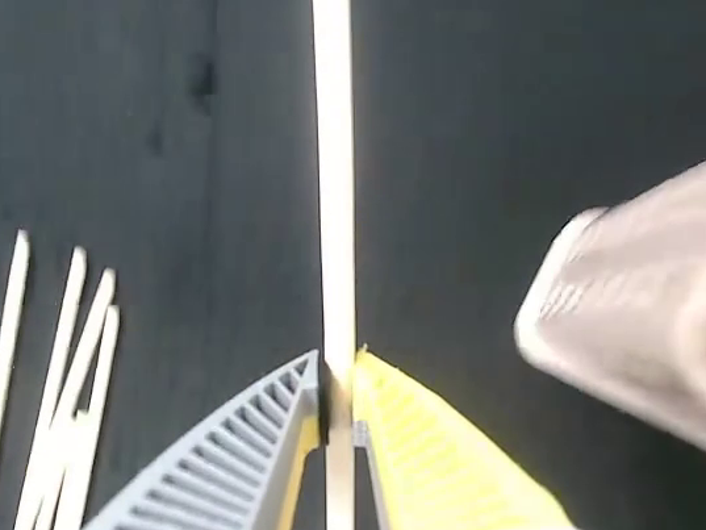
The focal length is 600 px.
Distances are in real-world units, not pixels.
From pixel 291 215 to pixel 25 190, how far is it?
130mm

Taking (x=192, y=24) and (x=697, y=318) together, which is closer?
(x=697, y=318)

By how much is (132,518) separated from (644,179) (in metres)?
0.277

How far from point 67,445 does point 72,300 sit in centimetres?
6.9

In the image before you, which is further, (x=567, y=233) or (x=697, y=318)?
(x=567, y=233)

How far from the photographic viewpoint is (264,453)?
10.1 cm

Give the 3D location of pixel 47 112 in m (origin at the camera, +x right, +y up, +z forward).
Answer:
(-0.149, 0.074, 0.296)

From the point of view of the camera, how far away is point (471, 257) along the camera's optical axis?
0.287 meters

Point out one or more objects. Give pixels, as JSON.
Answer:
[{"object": "basket", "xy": [661, 325]}]

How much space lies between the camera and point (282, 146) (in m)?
0.293

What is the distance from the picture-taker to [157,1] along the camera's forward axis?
0.298 m

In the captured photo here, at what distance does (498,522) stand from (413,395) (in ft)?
0.121

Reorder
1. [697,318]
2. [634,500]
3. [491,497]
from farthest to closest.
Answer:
[634,500]
[697,318]
[491,497]

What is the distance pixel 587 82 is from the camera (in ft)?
0.954

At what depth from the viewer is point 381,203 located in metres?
0.290

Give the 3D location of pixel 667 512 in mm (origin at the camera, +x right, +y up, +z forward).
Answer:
(146, -115, 275)

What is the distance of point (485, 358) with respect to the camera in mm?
283

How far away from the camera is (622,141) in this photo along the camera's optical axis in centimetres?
28.9
